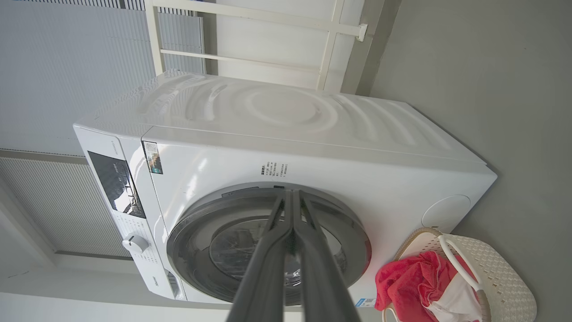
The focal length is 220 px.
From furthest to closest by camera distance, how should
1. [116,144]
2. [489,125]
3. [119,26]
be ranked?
[119,26] > [489,125] > [116,144]

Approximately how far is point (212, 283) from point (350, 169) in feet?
1.66

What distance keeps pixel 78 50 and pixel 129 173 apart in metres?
1.29

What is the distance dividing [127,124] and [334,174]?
414mm

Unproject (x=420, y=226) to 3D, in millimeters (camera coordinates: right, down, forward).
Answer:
(325, 114, 524)

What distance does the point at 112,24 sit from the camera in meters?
1.09

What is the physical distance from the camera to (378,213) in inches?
19.63

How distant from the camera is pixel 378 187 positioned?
0.45m

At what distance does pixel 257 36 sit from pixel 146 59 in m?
0.63

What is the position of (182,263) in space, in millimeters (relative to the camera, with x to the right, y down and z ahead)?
(-258, 210, 539)

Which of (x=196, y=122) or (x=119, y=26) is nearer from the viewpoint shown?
(x=196, y=122)

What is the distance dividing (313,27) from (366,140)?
0.91 m

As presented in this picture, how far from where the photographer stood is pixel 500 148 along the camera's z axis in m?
0.46

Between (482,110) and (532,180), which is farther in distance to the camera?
(482,110)

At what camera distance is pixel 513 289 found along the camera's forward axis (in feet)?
1.17

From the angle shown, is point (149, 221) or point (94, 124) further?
point (149, 221)

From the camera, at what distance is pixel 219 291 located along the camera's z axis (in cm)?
64.5

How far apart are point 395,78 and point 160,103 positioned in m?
0.89

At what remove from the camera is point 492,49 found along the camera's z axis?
19.35 inches

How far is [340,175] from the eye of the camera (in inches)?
17.15

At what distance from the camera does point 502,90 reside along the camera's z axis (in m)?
0.46

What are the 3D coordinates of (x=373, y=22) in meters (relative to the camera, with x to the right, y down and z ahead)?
(0.407, -0.730, 0.997)

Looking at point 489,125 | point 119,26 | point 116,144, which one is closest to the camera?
point 116,144
